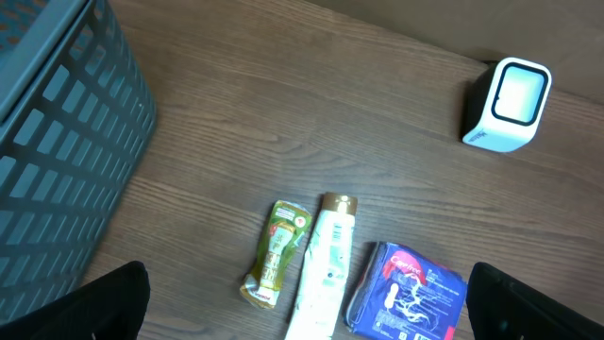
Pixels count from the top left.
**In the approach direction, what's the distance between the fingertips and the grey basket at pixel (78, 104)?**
7.1 inches

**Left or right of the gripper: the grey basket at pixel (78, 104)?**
left

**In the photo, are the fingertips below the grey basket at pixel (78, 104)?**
yes

